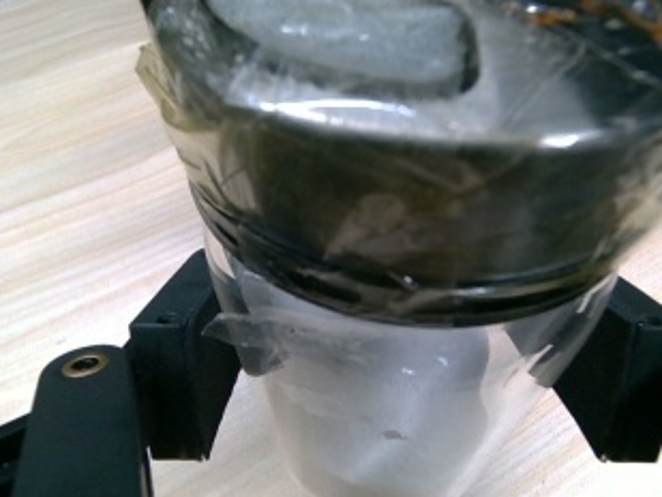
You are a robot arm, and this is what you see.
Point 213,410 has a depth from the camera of 8.2 cm.
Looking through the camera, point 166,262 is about 28.6 cm away.
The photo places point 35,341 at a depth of 26.7 cm.
